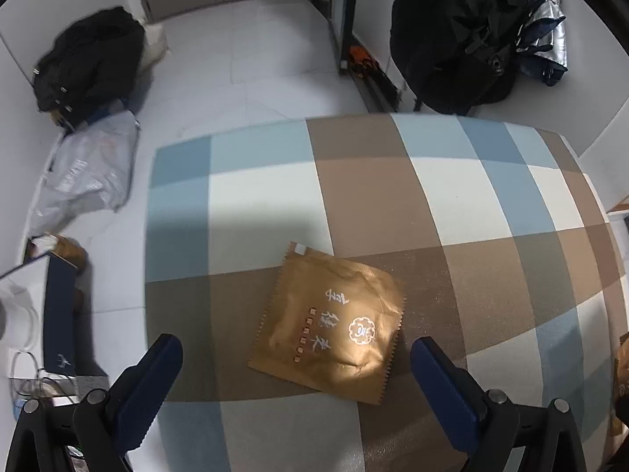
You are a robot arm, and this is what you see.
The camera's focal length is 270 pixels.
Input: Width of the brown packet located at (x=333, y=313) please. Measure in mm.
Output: 63 mm
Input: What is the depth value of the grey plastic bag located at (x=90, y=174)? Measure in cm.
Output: 55.4 cm
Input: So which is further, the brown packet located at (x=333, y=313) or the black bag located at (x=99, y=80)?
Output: the black bag
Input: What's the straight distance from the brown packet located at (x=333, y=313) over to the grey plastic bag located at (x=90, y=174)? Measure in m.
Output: 0.761 m
